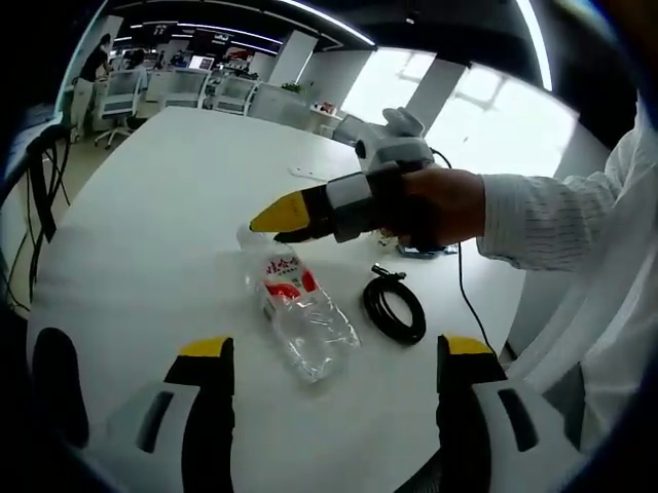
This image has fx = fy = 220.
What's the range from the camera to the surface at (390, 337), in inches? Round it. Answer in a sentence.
The camera is separated from the surface at (390, 337) by 10 in.
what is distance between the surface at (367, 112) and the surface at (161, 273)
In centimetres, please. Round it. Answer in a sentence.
A string stretched from the surface at (367, 112) to the surface at (161, 273) would measure 429 cm.
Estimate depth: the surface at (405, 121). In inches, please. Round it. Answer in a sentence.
From the lens, the surface at (405, 121) is about 7 in away.
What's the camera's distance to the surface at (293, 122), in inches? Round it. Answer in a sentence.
The z-distance from the camera to the surface at (293, 122) is 58 in.
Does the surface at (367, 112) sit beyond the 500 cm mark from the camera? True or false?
False.
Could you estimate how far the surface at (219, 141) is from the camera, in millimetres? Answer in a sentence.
Seen from the camera, the surface at (219, 141) lies at a depth of 471 mm.
